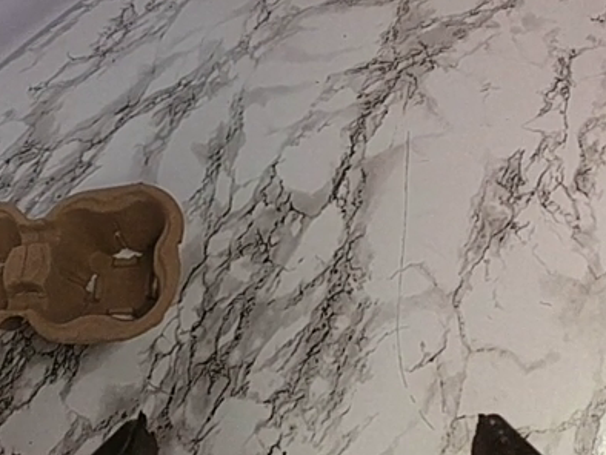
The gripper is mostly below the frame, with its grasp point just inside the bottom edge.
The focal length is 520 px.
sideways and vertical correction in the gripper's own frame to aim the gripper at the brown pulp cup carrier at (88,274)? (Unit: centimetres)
left by 15.0 / down by 10.8

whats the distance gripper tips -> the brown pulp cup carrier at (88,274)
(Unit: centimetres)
27.8

